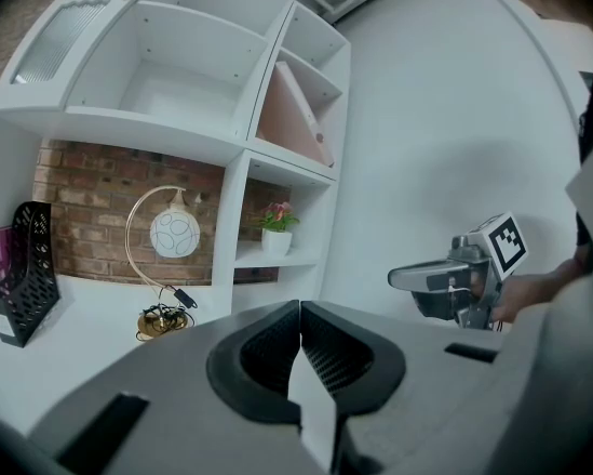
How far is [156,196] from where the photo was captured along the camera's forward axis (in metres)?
0.446

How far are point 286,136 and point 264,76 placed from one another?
19.8 cm

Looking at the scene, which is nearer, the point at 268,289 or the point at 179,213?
the point at 179,213

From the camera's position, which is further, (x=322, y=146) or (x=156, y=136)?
(x=322, y=146)

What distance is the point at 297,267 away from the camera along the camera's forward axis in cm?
58.7

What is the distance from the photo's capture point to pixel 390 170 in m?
0.513

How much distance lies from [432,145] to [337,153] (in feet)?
1.072

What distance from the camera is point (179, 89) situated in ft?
1.104

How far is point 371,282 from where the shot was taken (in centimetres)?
56.7

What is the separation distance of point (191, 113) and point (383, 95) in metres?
0.754

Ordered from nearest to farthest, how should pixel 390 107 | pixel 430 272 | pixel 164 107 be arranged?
pixel 430 272, pixel 164 107, pixel 390 107

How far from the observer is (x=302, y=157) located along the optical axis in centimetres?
39.4

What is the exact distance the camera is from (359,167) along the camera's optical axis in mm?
613

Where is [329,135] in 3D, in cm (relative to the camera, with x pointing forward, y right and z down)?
(48.2, 11.4, -34.1)

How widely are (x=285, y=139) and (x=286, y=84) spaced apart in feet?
0.560

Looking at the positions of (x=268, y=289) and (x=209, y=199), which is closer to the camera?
(x=209, y=199)

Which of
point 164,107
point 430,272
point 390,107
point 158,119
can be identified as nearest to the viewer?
point 430,272

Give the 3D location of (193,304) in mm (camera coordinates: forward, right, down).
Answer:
(409, -292, 197)

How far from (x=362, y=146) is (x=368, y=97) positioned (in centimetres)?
25.6

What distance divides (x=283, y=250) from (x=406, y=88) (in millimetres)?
782

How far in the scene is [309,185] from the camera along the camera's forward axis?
1.751 ft

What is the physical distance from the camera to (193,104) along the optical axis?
1.249ft

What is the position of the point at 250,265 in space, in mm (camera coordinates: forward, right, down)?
(372, -108, 67)
